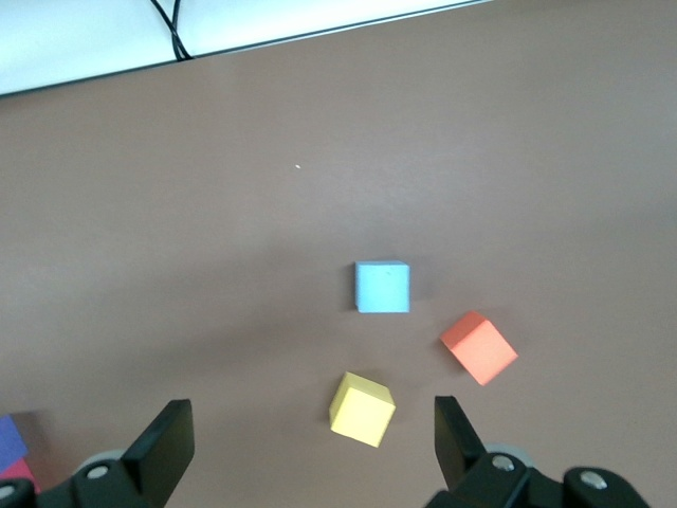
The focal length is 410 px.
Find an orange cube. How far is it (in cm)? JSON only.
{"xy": [473, 339], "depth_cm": 52.1}
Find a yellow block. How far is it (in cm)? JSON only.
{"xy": [363, 404], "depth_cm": 51.1}
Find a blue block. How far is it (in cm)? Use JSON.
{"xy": [382, 280], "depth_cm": 50.3}
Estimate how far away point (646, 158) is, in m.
0.567
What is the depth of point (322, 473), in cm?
57.8
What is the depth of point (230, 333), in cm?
55.5
